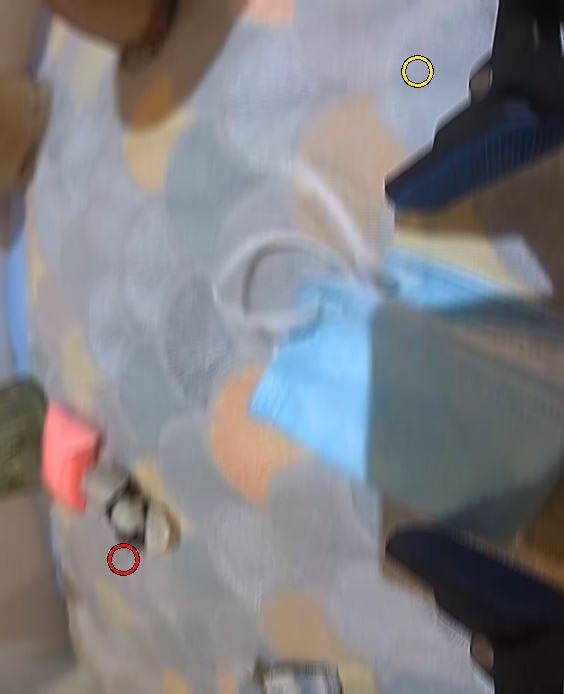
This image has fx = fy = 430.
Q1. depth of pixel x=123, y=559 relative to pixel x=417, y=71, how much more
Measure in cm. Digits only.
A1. 14.5

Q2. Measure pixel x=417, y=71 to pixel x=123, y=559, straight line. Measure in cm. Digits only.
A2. 31.2

